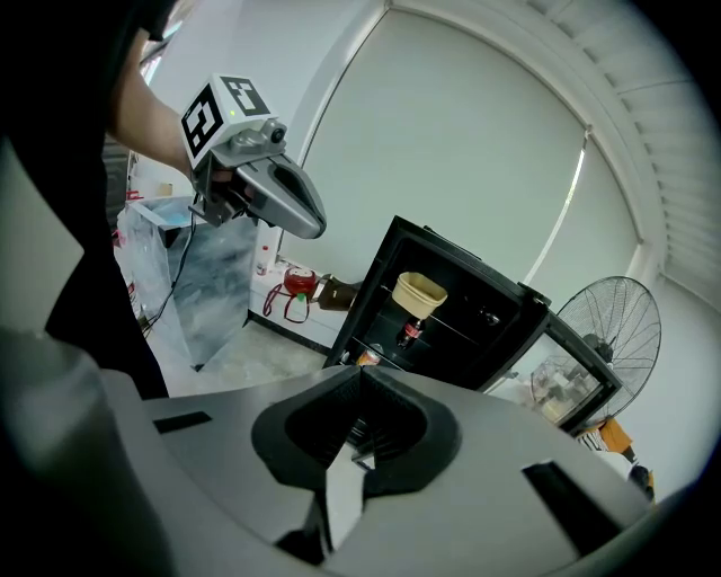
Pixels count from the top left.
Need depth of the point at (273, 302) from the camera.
107.8 cm.
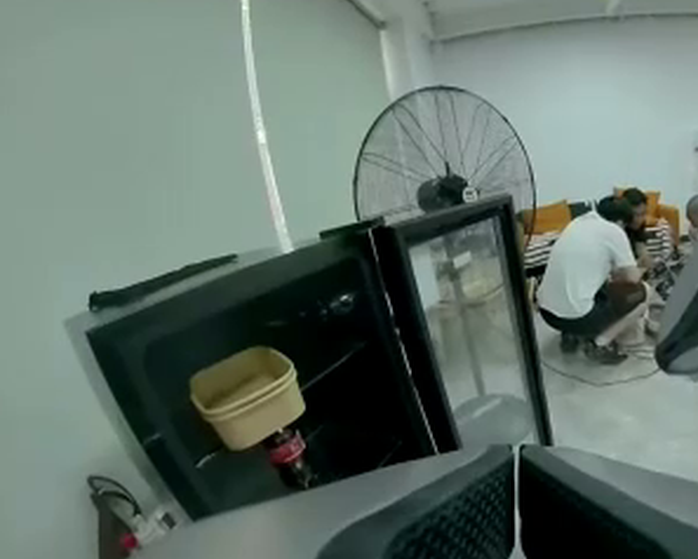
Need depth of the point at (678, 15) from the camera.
201.7 cm.
